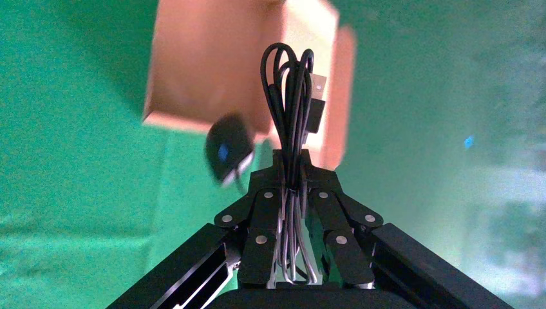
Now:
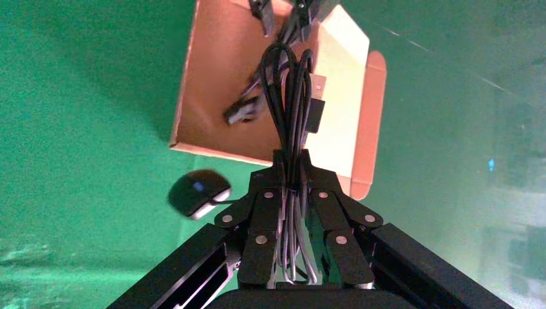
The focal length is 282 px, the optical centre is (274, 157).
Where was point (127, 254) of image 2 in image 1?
[109, 222]
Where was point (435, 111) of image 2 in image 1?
[413, 88]
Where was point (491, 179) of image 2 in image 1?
[470, 156]
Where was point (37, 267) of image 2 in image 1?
[22, 233]
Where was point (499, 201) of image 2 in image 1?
[479, 177]
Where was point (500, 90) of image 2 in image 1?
[479, 69]
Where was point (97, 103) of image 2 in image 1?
[74, 78]
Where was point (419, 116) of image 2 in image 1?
[397, 93]
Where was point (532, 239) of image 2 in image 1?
[511, 214]
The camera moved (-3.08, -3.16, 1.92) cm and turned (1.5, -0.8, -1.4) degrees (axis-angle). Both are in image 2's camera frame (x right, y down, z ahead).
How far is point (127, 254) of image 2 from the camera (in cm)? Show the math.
Match in image 1: (109, 222)
Lens distortion: small
Corrected for the turn = (109, 222) rotated by (-1.5, 0.8, 1.4) degrees = (112, 225)
Parallax in y = 225 - 254 = -29 px
Pixels from centre = 225 - 157 = 68 px
Depth = (focal length * move down - pixels from centre * move ahead) / parallax = (282 * (-3.16) - 68 * 1.92) / (-29) = (-891.12 - 130.56) / (-29) = -1021.68 / (-29) = 35.2 cm
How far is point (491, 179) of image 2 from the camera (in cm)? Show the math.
Match in image 1: (470, 156)
Lens distortion: small
Corrected for the turn = (470, 156) rotated by (-1.5, 0.8, 1.4) degrees = (476, 168)
Parallax in x = 476 - 491 = -15 px
Pixels from centre = 476 - 274 = 202 px
Depth = (focal length * move right - pixels from centre * move ahead) / parallax = (282 * (-3.08) - 202 * 1.92) / (-15) = (-868.56 - 387.84) / (-15) = -1256.4 / (-15) = 83.8 cm
